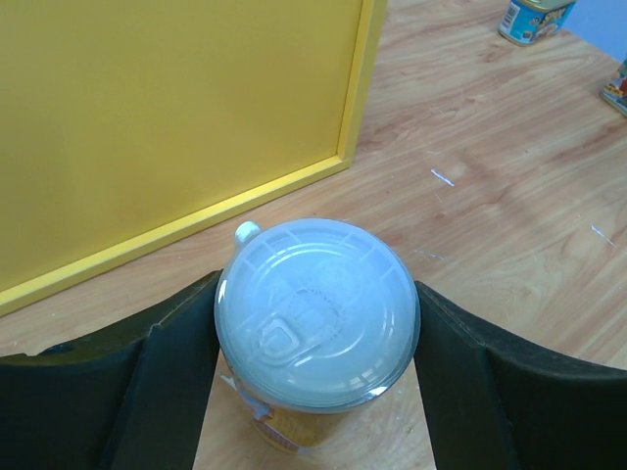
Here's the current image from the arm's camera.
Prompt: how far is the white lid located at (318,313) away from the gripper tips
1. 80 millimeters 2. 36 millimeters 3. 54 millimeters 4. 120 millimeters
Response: 2.

